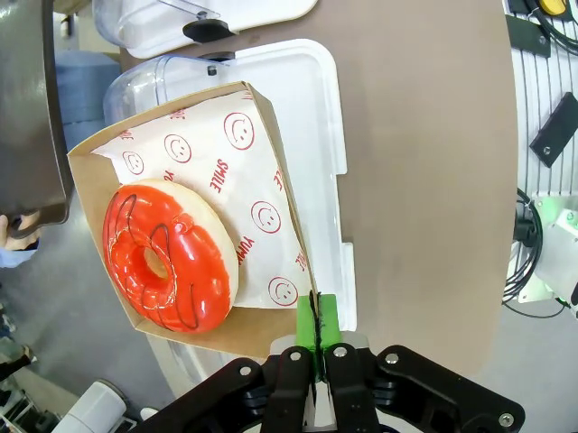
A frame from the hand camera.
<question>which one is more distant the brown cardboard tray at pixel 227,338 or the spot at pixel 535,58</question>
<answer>the spot at pixel 535,58</answer>
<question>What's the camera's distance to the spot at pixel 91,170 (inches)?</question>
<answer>6.9 in</answer>
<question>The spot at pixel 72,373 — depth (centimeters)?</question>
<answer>260.5 cm</answer>
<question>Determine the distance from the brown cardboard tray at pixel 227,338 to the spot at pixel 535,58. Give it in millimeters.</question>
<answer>654 mm</answer>
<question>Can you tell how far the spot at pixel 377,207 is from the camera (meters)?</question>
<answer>0.448 m</answer>
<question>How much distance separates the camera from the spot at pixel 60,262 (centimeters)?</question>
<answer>202.5 cm</answer>
